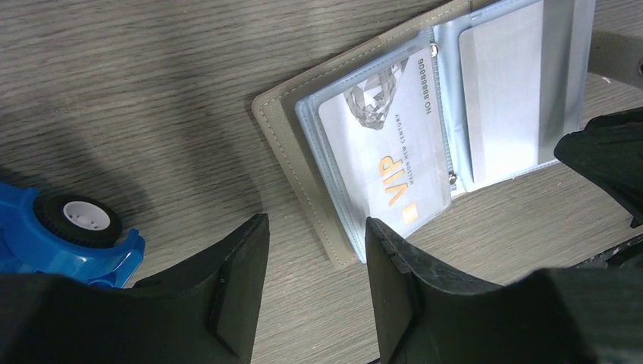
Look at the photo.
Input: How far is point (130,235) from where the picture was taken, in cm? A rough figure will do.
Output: It's 12 cm away.
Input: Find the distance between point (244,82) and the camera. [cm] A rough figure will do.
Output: It's 12 cm away.
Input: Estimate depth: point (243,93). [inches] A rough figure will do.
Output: Roughly 5 in from the viewpoint.
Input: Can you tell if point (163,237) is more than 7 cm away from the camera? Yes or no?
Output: yes
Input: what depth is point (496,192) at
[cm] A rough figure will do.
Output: Roughly 21 cm from the viewpoint.
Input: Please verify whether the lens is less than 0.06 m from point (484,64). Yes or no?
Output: no
